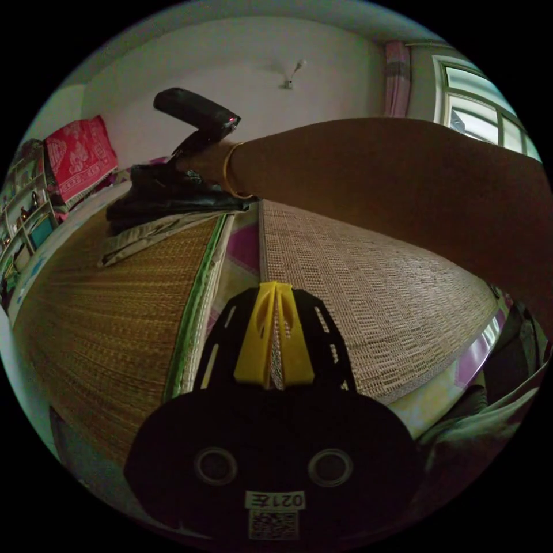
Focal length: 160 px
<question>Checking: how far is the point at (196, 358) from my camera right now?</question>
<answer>roughly 197 mm</answer>
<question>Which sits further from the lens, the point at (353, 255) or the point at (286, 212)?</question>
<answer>the point at (286, 212)</answer>
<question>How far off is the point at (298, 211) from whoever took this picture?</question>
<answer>roughly 534 mm</answer>
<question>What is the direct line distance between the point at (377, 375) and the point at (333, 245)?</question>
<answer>roughly 328 mm</answer>
